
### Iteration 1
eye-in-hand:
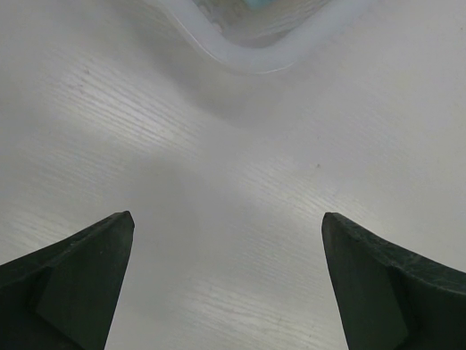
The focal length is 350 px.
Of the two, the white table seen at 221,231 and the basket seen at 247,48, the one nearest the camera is the basket.

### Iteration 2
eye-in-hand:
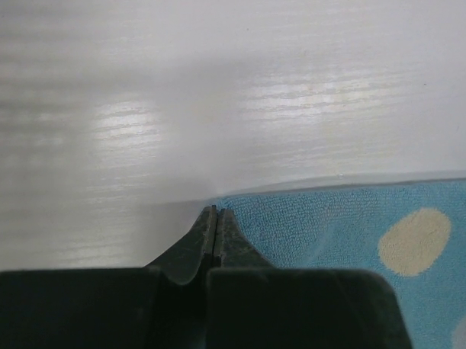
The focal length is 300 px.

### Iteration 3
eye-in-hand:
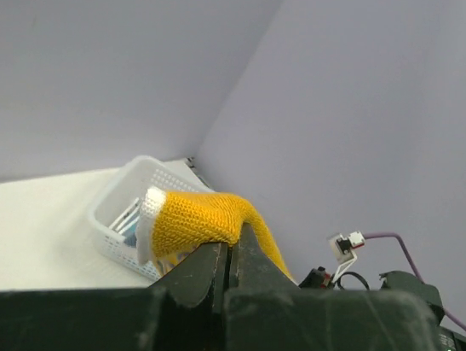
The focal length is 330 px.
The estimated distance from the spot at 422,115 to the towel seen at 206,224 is 706 mm.
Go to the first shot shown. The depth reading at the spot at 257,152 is 276 mm.

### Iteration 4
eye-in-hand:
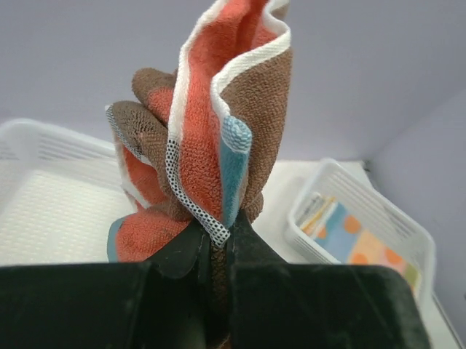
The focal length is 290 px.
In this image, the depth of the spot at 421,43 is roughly 546 mm.
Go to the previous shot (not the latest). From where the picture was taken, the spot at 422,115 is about 676 mm away.
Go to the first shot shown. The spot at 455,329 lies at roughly 58 mm from the camera.
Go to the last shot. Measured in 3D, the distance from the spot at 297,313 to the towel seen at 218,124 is 89 mm.
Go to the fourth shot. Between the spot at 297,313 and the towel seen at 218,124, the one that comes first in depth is the spot at 297,313.
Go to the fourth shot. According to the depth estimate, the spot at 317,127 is 718 mm from the camera.
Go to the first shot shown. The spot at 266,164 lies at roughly 278 mm from the camera.
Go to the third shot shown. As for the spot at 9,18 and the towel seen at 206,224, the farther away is the spot at 9,18.
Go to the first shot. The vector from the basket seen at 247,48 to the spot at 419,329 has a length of 138 mm.
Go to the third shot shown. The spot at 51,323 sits 31 mm from the camera.
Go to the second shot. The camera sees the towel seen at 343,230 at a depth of 168 mm.
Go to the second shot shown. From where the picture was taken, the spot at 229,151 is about 153 mm away.
